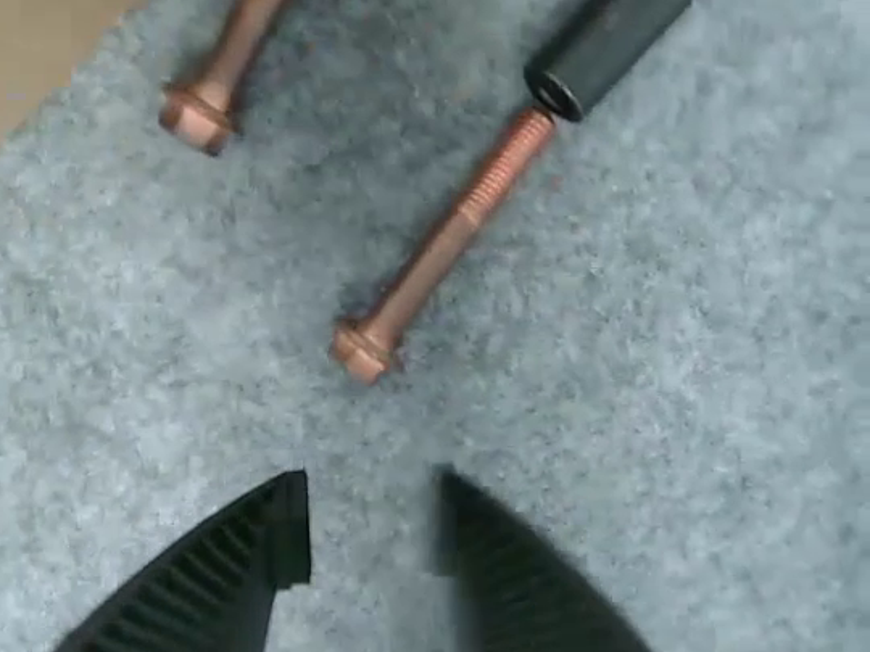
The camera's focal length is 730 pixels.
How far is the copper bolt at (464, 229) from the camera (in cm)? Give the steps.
Real span ≈ 7.4 cm
Opposite edges: (346, 366), (554, 127)
Apparent span = √((554 - 346)² + (366 - 127)²) = 317 px
Depth = focal length × real span / apparent span = 730 × 7.4 / 317 = 17.0 cm
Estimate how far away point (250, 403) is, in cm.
19.2
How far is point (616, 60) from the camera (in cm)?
15.8
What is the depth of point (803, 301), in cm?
18.5
